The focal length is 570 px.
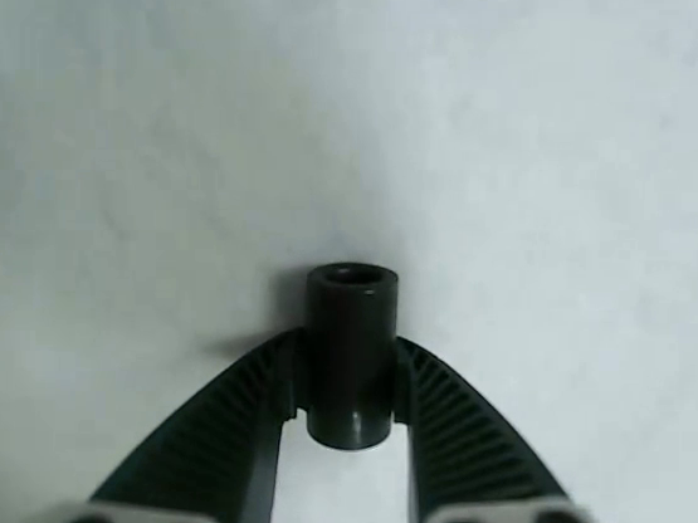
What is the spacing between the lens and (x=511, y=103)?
0.118 metres

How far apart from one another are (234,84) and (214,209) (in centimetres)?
2.7

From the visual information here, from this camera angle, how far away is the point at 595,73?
11.6cm

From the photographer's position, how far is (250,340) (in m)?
0.141

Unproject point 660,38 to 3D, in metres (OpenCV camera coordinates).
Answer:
(0.063, -0.045, 0.114)

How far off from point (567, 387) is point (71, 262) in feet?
0.411

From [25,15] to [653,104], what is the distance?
128 mm

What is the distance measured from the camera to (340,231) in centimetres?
13.0

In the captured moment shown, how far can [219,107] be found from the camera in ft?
0.395

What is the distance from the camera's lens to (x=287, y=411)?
0.117 meters

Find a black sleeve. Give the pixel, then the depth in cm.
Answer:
[351, 338], 11.8 cm

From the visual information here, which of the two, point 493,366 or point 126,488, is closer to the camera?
point 126,488

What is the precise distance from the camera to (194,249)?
0.132m

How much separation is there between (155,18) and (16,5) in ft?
0.087

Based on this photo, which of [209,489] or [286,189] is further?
[286,189]

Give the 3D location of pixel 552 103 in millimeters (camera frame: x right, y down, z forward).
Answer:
(43, -33, 118)

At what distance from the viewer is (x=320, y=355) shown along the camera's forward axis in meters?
0.122
